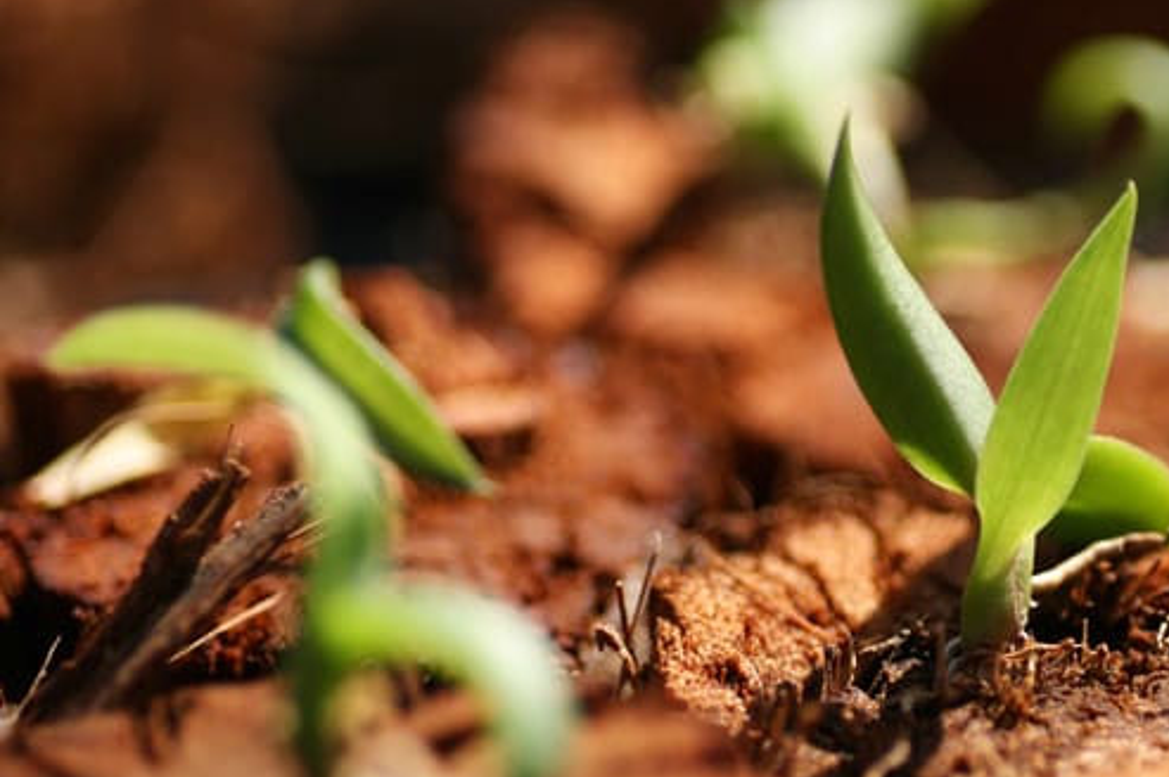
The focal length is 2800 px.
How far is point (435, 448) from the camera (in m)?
0.17
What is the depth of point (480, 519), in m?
0.20
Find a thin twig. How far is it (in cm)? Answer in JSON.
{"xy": [169, 598], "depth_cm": 16.4}
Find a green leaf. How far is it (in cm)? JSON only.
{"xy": [1051, 399], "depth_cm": 16.2}
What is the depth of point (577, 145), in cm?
28.2
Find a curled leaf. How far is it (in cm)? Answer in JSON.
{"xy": [1132, 498], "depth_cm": 17.8}
